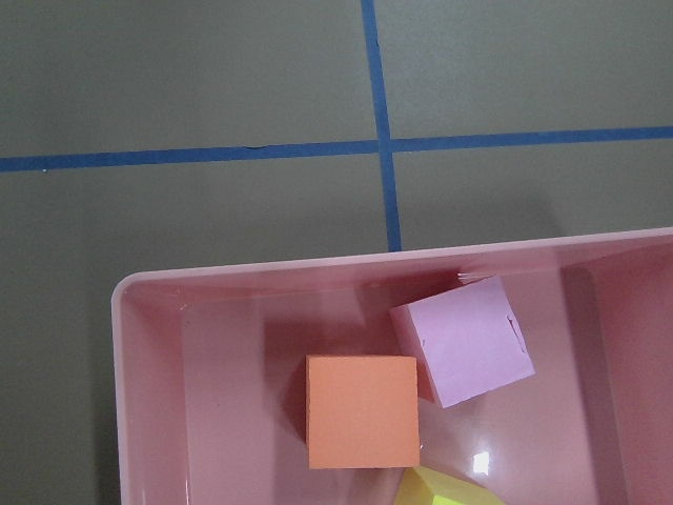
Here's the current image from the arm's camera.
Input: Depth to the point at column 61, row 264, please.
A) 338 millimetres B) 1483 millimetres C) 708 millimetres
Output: A)
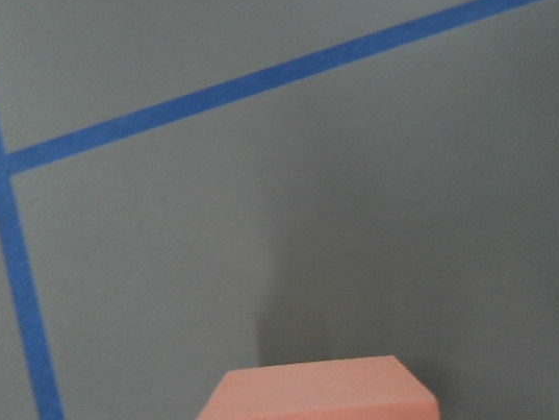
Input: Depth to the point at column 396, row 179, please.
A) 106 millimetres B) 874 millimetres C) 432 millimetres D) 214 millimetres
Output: D)
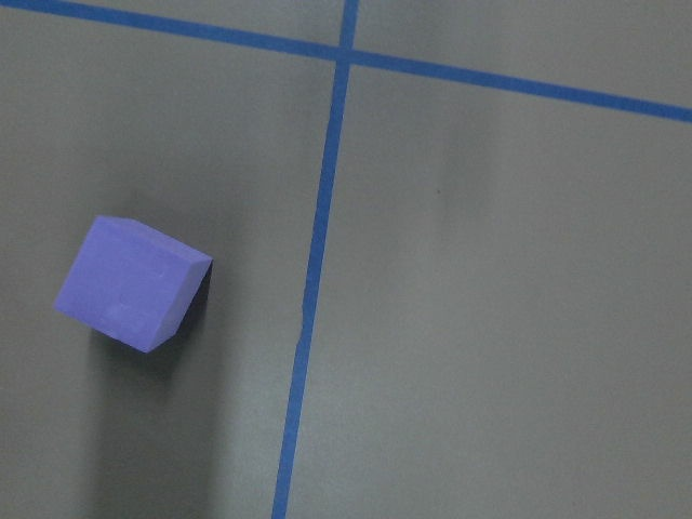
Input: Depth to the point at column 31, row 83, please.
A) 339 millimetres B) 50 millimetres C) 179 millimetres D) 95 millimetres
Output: A)
